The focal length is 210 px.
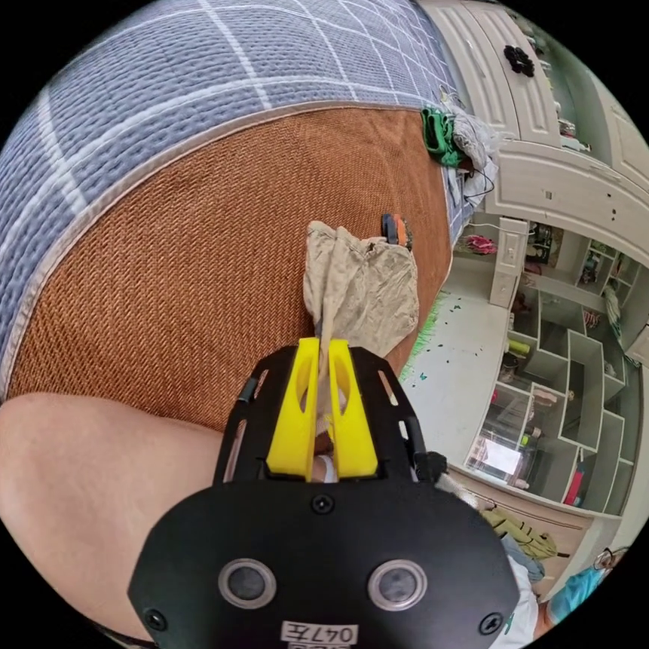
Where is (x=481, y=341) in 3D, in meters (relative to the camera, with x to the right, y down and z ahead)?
(1.612, 0.144, 1.820)

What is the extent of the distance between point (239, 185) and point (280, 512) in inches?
10.87

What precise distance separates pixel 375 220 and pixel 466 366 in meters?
1.917

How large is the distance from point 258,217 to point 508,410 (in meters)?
2.451

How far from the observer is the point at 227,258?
0.719ft

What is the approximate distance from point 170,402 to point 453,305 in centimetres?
268.2

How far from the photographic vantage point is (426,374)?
6.159 feet

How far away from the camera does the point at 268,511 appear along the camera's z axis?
4.1cm

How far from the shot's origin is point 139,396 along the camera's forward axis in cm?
16.0

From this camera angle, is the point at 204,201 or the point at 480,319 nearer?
the point at 204,201

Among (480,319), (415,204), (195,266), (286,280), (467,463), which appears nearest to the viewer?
(195,266)

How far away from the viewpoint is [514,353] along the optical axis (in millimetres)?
1714

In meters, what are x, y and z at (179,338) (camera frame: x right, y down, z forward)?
(-0.151, 0.013, 0.189)

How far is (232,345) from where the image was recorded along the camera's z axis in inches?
9.53

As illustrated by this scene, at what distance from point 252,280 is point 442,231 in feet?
3.046

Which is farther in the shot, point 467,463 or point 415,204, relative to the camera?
point 467,463

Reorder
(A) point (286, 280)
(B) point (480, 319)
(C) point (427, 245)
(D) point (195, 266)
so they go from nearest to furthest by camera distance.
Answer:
(D) point (195, 266) < (A) point (286, 280) < (C) point (427, 245) < (B) point (480, 319)

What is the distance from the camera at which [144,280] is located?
0.152m

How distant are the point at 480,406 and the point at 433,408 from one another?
1.416ft

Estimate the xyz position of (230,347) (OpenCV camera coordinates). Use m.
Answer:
(-0.114, 0.026, 0.240)

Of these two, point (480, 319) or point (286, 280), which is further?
point (480, 319)

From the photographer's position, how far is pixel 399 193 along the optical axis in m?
0.483

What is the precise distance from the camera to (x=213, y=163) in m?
0.170
